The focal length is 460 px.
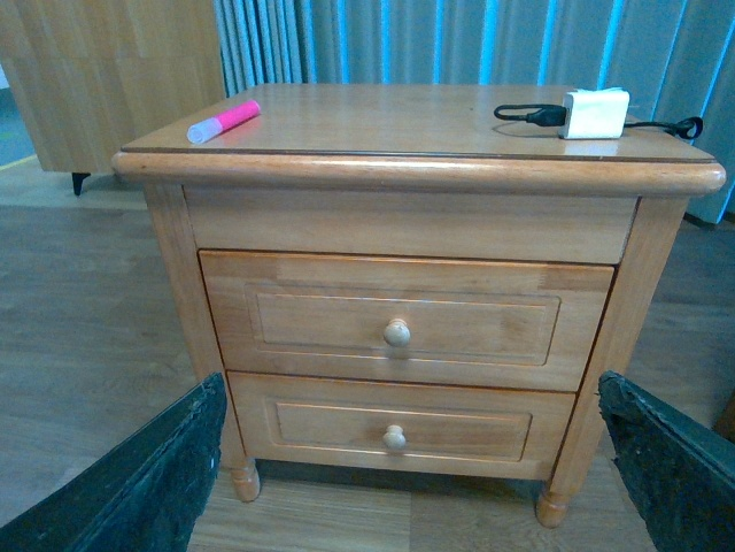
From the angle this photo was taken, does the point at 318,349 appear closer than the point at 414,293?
No

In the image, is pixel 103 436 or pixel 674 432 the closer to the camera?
pixel 674 432

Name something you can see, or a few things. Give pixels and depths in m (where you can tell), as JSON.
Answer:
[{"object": "black cable", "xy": [528, 113]}, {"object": "top drawer", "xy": [408, 316], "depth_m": 0.432}, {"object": "dresser", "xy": [391, 173], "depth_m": 0.347}]

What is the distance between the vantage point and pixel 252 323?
0.456m

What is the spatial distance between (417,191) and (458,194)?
0.033 meters

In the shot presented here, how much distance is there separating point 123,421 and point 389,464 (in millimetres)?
494

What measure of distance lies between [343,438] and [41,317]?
888mm

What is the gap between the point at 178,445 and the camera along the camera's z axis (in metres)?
0.077

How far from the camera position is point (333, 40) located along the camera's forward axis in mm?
1233

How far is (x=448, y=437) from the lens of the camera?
0.518 m

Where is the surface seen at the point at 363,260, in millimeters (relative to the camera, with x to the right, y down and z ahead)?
(-4, -19, 405)

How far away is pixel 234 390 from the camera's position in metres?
0.512

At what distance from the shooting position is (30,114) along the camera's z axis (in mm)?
1581

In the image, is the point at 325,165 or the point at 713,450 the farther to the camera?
the point at 325,165

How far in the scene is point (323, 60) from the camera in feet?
4.146

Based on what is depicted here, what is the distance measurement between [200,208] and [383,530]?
473 mm

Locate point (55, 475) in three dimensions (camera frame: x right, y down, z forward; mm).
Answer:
(-472, 293, 684)

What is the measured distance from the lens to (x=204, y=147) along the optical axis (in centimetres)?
36.7
